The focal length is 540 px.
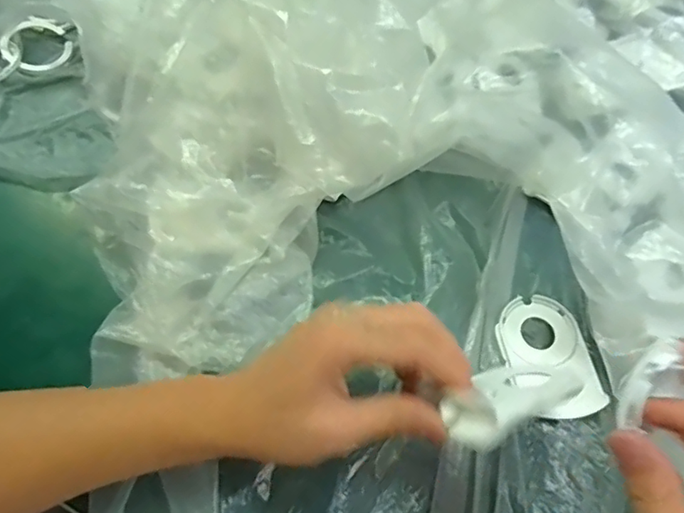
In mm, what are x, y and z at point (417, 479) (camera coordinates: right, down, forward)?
(45, 133, 325)

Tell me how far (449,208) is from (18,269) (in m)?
0.305

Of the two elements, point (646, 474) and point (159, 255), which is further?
point (159, 255)

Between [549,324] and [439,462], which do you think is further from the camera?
[549,324]

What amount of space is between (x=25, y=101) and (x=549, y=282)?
418 mm

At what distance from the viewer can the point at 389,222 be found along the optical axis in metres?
0.399

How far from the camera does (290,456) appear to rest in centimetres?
26.2

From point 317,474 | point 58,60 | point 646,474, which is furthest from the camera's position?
point 58,60

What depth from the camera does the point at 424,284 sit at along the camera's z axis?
373mm

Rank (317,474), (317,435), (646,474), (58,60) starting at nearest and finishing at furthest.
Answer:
(646,474), (317,435), (317,474), (58,60)

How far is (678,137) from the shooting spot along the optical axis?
1.067 ft

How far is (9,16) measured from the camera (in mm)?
404

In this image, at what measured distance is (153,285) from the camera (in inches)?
13.29

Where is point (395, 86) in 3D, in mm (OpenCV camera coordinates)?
(29, -93, 297)

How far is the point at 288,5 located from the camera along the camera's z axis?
292 mm

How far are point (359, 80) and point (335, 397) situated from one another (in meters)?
0.166

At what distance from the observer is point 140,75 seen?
36.8 cm

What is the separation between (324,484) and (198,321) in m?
0.122

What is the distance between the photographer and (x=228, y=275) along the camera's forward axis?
34.0 centimetres

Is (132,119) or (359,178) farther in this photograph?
(132,119)

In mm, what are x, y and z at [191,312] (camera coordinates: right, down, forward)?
(-94, 35, 340)

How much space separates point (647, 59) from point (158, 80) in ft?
1.175

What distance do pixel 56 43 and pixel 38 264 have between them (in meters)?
0.197
